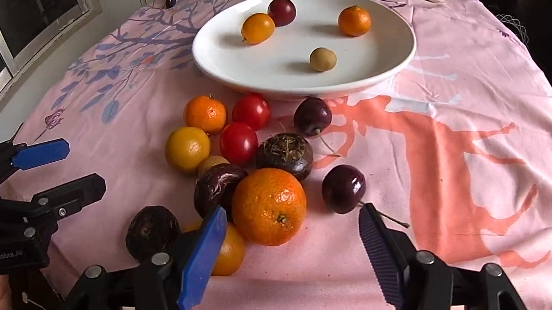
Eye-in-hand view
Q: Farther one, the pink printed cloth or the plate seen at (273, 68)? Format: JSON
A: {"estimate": "plate"}
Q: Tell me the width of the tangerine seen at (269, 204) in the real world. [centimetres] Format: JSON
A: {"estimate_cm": 4.1}
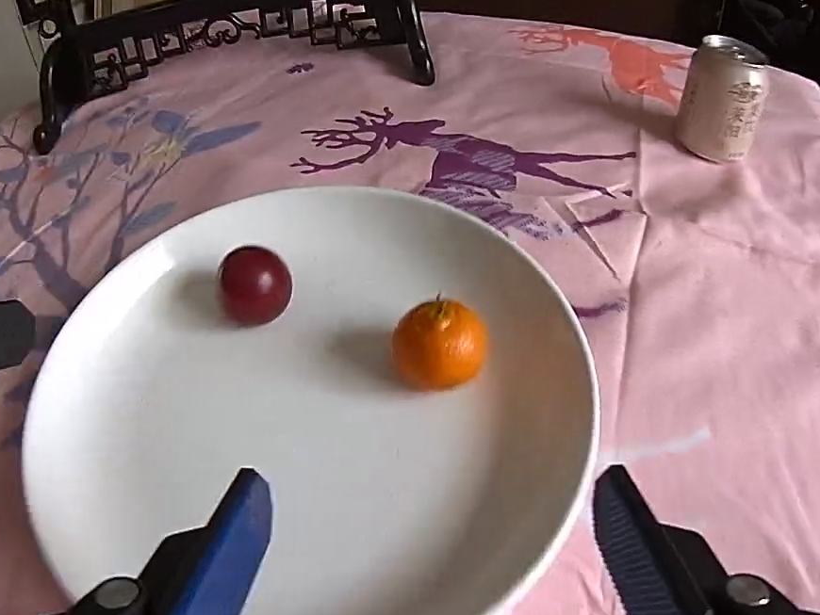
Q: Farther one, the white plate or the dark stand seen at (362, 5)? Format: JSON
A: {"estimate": "dark stand"}
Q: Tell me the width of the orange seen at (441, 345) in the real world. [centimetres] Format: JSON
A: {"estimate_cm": 4.2}
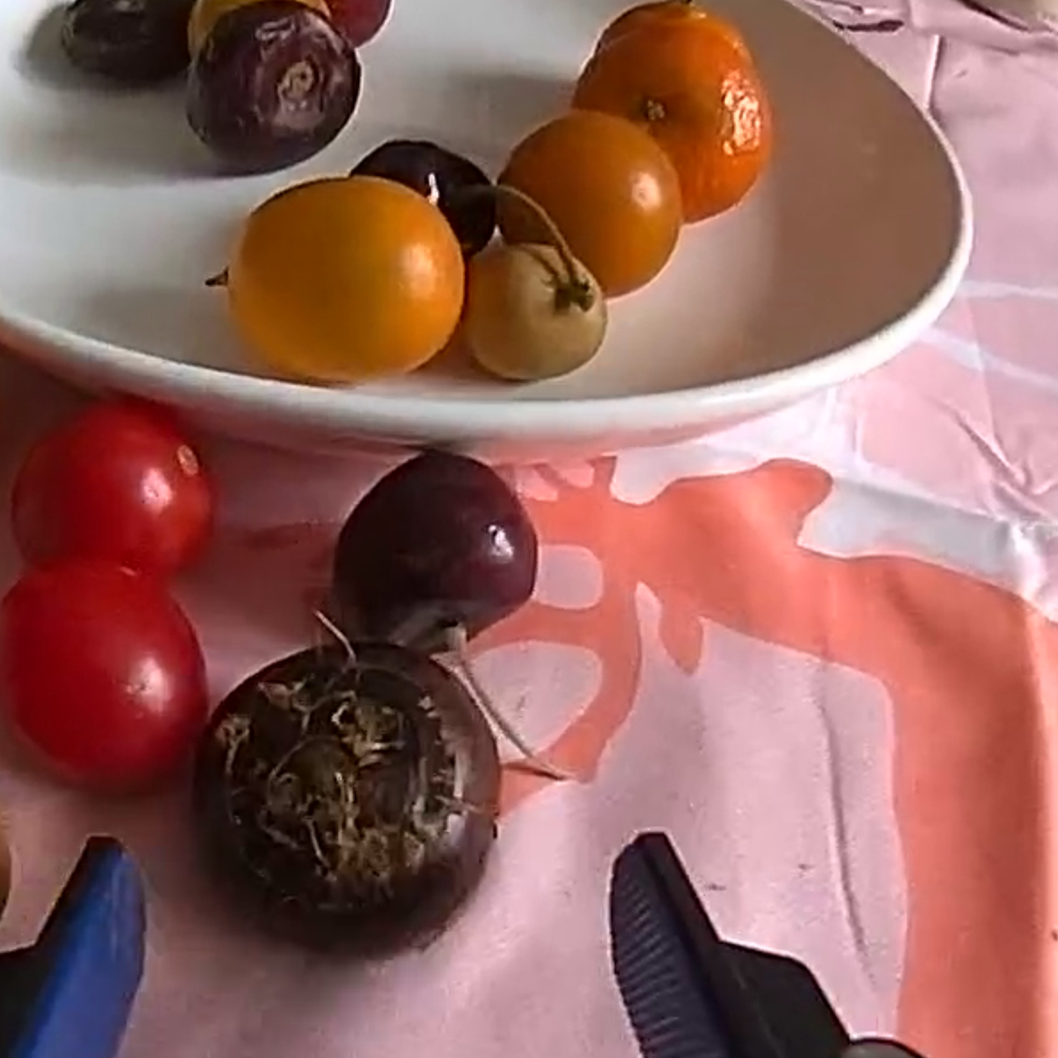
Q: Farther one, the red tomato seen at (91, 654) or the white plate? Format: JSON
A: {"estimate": "white plate"}
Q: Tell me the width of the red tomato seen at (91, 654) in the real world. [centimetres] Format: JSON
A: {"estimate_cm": 2.7}
